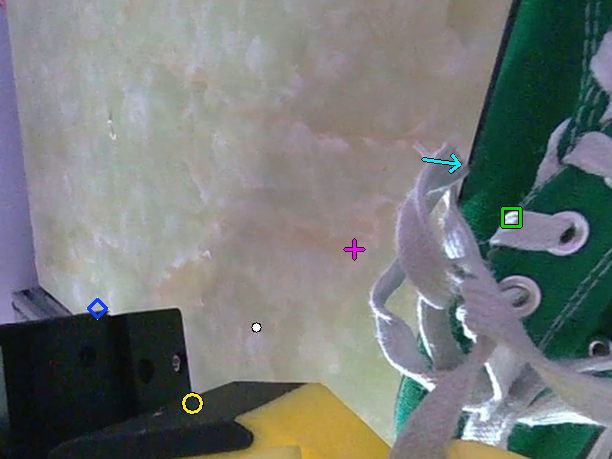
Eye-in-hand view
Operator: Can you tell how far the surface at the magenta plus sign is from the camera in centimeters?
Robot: 22.9 cm
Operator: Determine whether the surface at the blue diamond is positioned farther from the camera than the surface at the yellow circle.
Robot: yep
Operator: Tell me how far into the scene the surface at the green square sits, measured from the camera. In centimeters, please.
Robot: 11.0 cm
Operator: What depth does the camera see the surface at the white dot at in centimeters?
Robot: 29.2 cm
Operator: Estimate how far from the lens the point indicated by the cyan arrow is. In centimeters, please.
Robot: 14.2 cm
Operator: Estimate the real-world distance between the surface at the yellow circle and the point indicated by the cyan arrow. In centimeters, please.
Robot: 8.8 cm
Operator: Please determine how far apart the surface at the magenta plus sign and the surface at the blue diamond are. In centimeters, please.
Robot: 29.7 cm
